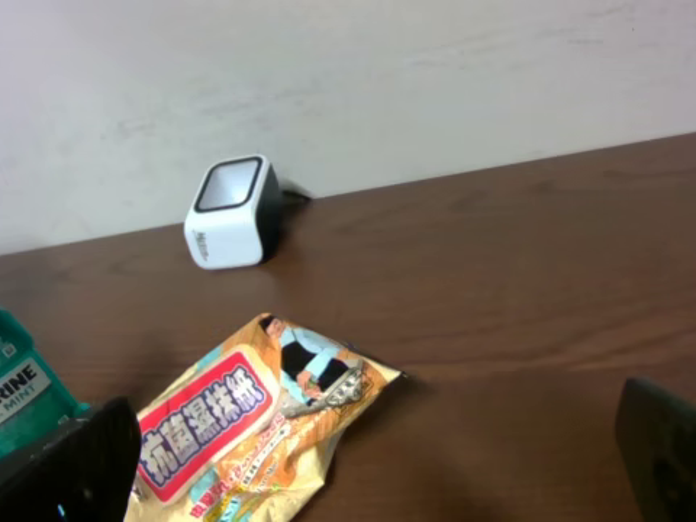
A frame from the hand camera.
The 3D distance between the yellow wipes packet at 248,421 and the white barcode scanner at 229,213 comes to 28.3 cm.
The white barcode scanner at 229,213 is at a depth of 50.3 cm.
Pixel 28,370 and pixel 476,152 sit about 48.8 cm from each other.
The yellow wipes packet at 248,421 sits 26.7 cm from the camera.
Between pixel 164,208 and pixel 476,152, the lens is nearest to pixel 476,152.
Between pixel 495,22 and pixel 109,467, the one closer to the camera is pixel 109,467.
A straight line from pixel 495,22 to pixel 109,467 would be 53.6 cm long.
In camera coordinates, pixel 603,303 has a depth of 32.7 cm.
